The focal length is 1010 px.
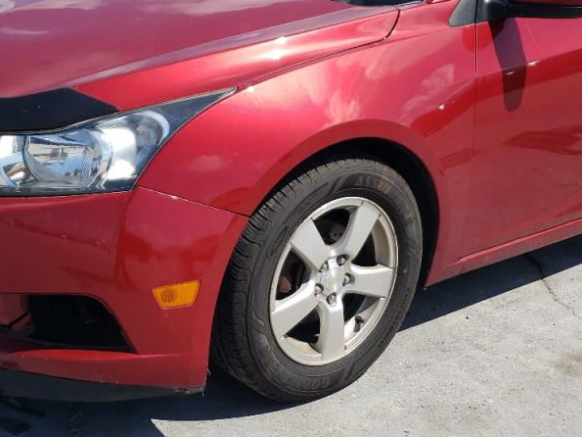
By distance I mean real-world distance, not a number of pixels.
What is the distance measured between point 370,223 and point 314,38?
59 cm

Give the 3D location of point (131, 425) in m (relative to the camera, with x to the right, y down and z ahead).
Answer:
(-0.47, 0.60, 3.04)

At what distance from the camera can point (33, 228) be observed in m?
2.57

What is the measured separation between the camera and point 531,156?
11.4ft

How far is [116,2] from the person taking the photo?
328cm

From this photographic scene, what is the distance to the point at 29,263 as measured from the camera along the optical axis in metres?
2.60

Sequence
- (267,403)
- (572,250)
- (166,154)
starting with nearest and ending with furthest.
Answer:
(166,154) < (267,403) < (572,250)

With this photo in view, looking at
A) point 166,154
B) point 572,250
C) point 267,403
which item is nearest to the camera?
point 166,154

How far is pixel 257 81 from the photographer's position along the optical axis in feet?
9.01

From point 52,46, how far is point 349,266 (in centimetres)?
109

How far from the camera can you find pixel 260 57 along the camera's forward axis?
279 cm

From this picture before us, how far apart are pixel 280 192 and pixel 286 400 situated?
2.25 feet

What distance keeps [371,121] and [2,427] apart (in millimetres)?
1381

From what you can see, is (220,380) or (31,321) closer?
(31,321)

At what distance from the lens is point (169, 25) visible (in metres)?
2.99

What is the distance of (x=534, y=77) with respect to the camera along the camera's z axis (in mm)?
3382

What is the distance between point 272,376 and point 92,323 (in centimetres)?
56

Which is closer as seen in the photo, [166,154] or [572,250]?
[166,154]

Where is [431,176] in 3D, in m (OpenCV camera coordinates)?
(0.45, -0.13, 3.18)

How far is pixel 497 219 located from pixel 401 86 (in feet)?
2.40

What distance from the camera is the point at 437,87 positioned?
123 inches

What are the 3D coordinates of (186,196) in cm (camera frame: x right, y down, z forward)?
(-27, -6, 262)
